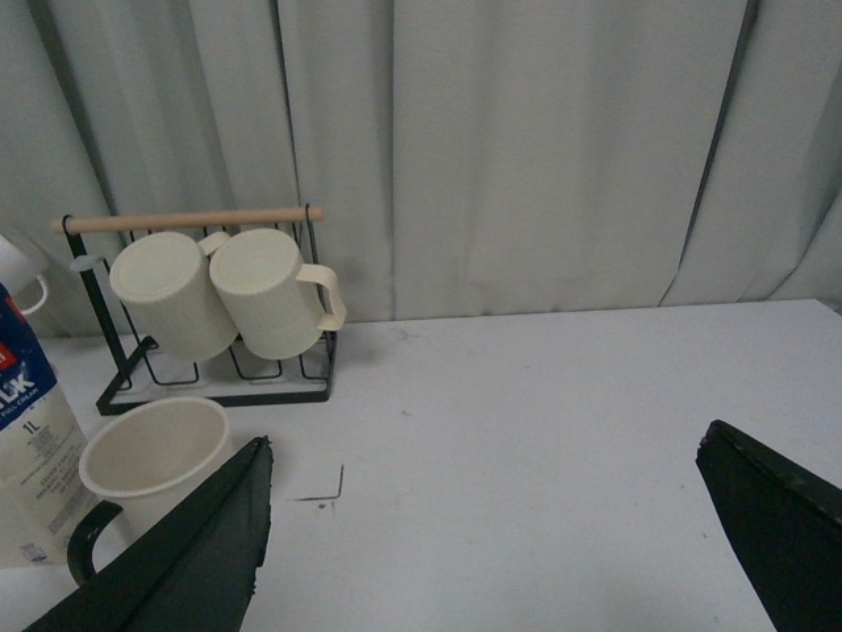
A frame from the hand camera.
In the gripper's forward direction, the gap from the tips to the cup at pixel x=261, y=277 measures three hundred four millimetres.
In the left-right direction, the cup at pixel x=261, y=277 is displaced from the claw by one hundred thirty-seven millimetres left.
